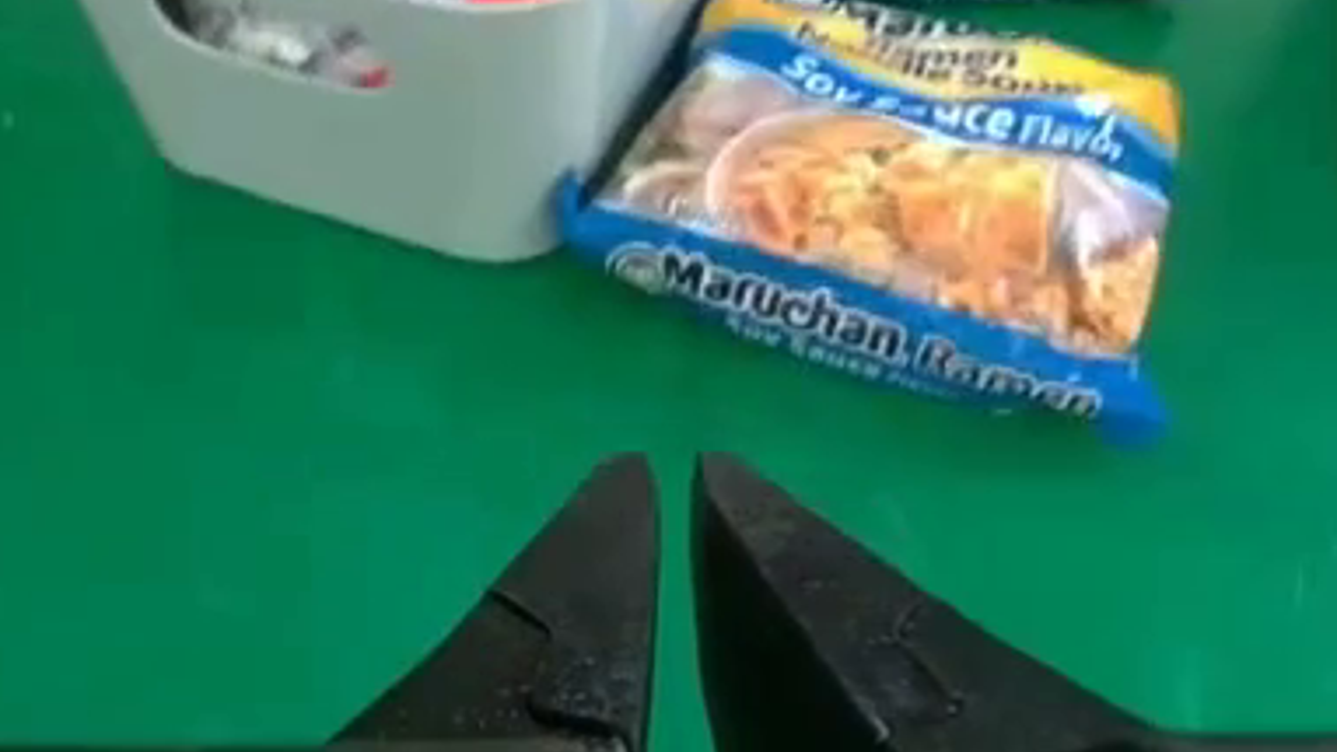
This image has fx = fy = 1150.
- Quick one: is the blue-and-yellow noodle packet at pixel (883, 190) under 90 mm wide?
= no
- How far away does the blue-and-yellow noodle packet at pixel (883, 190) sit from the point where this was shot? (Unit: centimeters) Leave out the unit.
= 24.7
